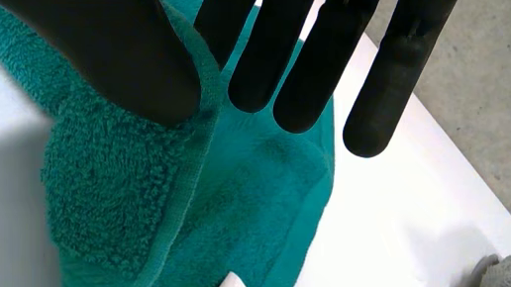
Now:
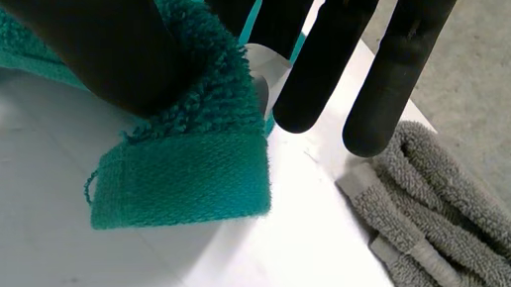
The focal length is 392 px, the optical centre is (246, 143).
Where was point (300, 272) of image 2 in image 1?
out of view
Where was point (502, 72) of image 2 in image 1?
out of view
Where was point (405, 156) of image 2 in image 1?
out of view
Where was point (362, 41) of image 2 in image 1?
[443, 128]
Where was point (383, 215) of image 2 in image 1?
out of view
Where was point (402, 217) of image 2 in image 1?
out of view
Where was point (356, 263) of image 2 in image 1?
out of view
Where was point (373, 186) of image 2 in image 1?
out of view
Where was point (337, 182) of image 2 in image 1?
out of view
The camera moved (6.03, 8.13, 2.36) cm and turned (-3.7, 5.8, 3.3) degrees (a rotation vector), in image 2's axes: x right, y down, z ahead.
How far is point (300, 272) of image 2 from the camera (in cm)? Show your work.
In image 1: out of view, so can't triangulate
Depth by eye: about 21.5 cm
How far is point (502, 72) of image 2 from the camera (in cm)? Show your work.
In image 1: out of view, so can't triangulate
Depth by eye: about 55.3 cm
